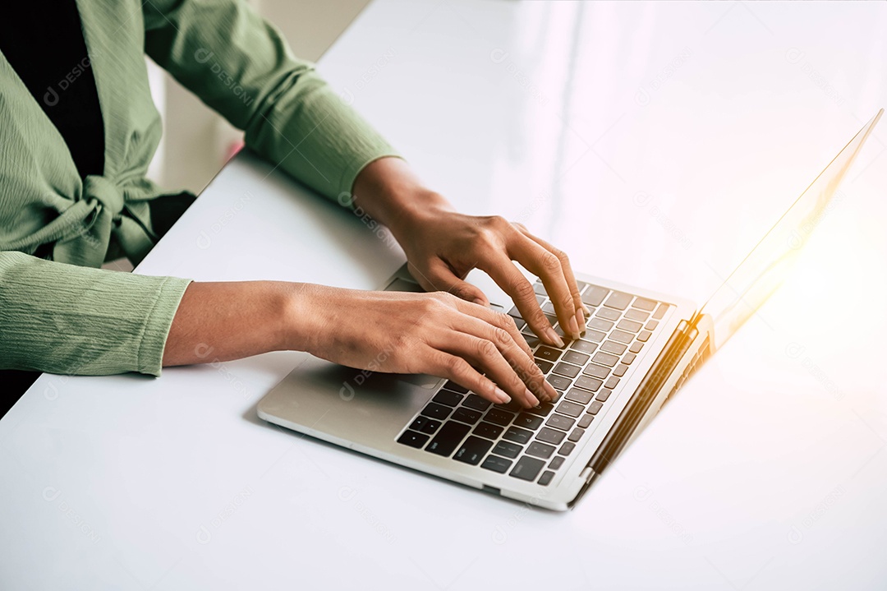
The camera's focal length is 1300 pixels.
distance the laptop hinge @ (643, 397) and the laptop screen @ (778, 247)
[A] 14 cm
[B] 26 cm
A
